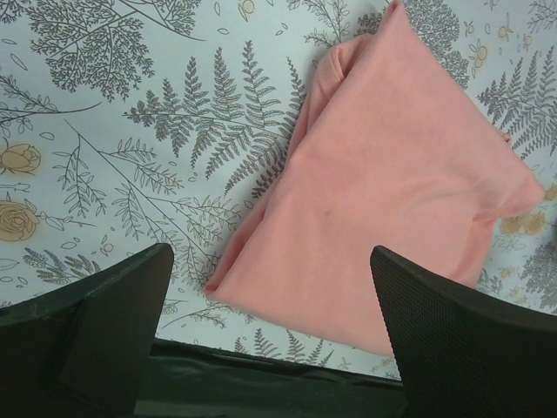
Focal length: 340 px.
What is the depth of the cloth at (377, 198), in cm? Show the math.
Actual span ≈ 22.4 cm
Endpoints: (279, 324), (461, 91)
Span in the image = √((461 - 279)² + (324 - 91)²) = 296 px
Distance from the camera = focal length × actual span / span in the image = 340 × 22.4 / 296 = 25.7 cm
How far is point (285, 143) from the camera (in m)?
0.247
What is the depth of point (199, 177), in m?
0.234
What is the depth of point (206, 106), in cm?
21.9
